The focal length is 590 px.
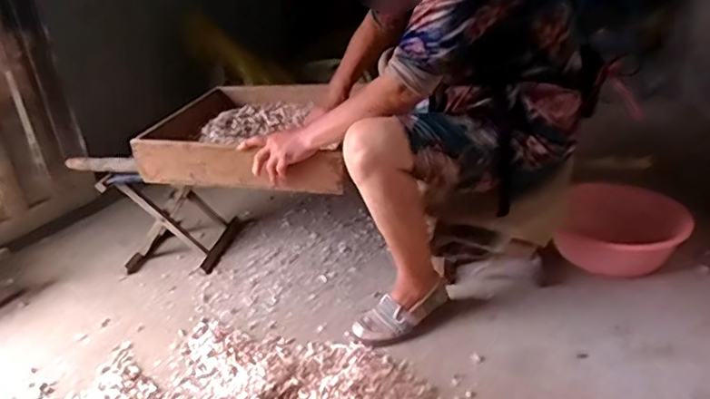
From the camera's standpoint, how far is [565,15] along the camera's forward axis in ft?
4.01

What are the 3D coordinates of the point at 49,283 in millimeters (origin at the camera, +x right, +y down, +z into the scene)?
(-900, 247, 1734)

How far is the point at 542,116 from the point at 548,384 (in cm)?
57.4

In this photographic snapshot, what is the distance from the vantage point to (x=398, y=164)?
3.853 ft

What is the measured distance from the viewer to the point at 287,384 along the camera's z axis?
119.4cm

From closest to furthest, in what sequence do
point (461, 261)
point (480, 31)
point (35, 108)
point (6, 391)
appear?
point (480, 31) < point (6, 391) < point (461, 261) < point (35, 108)

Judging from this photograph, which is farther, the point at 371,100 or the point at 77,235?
the point at 77,235

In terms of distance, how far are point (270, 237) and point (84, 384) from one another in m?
0.69

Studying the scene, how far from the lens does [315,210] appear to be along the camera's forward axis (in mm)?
1991

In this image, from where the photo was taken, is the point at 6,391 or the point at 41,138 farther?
the point at 41,138

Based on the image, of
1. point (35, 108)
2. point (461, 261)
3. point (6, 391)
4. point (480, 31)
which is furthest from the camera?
point (35, 108)

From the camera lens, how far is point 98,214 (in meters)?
2.12

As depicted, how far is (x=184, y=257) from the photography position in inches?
70.23

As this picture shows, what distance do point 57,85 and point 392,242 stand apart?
1.42 metres

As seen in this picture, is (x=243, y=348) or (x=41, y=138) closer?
(x=243, y=348)

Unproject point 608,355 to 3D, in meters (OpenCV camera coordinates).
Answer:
(0.558, 0.343, 1.295)

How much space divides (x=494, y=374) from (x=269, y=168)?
26.57 inches

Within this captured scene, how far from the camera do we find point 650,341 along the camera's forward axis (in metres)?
1.32

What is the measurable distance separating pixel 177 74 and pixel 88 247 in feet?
3.32

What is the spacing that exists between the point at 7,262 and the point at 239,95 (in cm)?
89.5

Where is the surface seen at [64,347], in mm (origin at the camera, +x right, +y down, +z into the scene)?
(-713, 364, 1442)

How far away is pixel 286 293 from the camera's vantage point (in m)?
1.58

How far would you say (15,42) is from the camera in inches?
75.20
